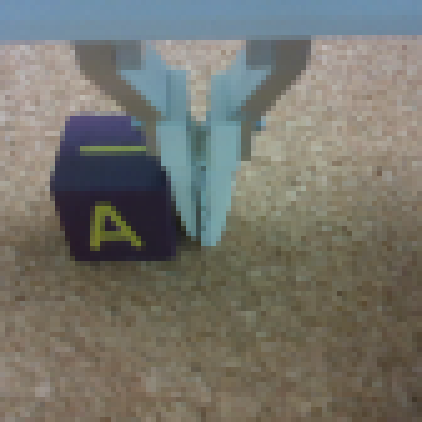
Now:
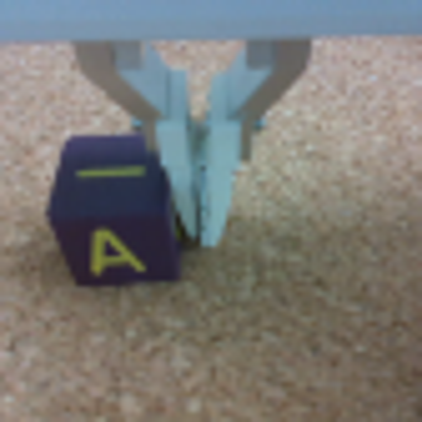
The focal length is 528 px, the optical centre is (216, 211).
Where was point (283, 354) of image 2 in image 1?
[84, 313]
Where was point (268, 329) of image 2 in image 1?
[75, 290]
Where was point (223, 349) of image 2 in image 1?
[27, 307]
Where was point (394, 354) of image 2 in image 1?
[187, 315]
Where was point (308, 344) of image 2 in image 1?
[110, 305]
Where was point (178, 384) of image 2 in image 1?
out of view
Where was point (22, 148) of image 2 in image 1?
out of view
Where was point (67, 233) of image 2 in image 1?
moved
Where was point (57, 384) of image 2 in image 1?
out of view
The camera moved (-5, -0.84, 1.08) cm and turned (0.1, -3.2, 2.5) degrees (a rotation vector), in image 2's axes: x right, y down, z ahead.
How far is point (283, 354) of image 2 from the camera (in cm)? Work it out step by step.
Match in image 1: (84, 313)
Lens distortion: small
Corrected for the turn = (84, 313) rotated by (-0.1, 3.2, -2.5) degrees = (119, 318)
Shift in x = 119 - 283 = -164 px
Pixels from centre = 119 - 216 = -97 px
Depth = (focal length * move right - pixels from centre * move ahead) / shift = (528 * (-5) - (-97) * 1.08) / (-164) = (-2640 - (-104.76)) / (-164) = -2535.24 / (-164) = 15.5 cm
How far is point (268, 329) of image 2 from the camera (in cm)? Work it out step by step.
Match in image 1: (75, 290)
Lens distortion: small
Corrected for the turn = (75, 290) rotated by (-0.1, 3.2, -2.5) degrees = (110, 295)
Shift in x = 110 - 268 = -158 px
Pixels from centre = 110 - 216 = -106 px
Depth = (focal length * move right - pixels from centre * move ahead) / shift = (528 * (-5) - (-106) * 1.08) / (-158) = (-2640 - (-114.48)) / (-158) = -2525.52 / (-158) = 16.0 cm
